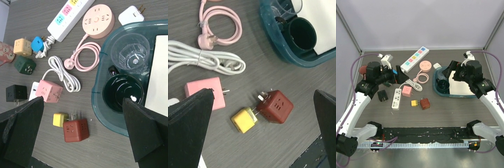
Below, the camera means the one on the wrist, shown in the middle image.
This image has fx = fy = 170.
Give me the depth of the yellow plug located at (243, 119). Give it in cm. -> It's 37.4cm away.
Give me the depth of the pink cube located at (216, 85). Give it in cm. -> It's 32.9cm away.
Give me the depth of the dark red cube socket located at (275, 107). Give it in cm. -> It's 38.5cm away.
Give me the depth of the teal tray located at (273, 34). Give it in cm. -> It's 40.6cm away.
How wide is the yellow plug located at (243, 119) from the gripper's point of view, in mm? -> Best guess: 47mm.
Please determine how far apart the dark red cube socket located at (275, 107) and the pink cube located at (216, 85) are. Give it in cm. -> I get 13.7cm.
